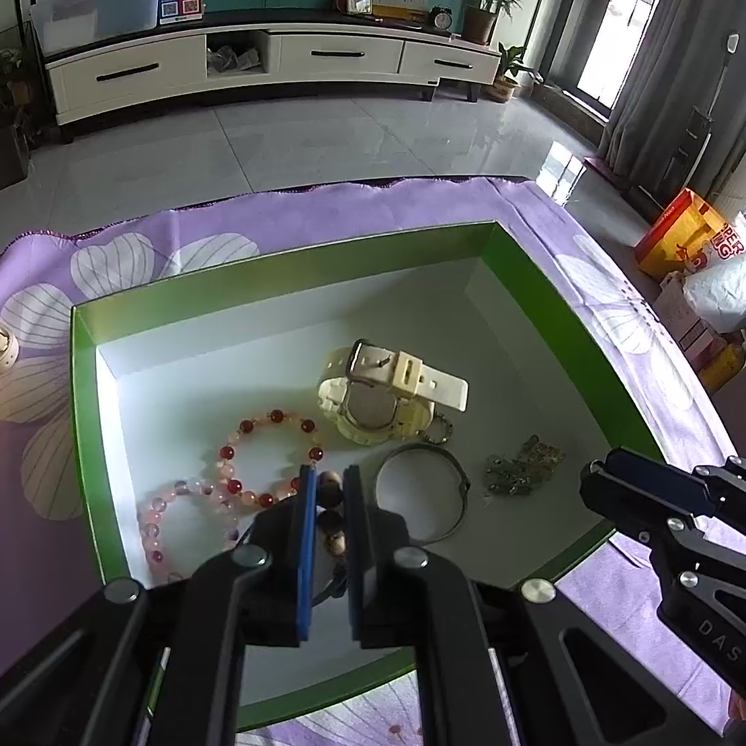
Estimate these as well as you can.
The width of the cream watch at pixel <354, 380> is 6.4 centimeters.
Of the box at pixel <183, 356> and the cream watch at pixel <354, 380>, the lower depth value goes to the cream watch.
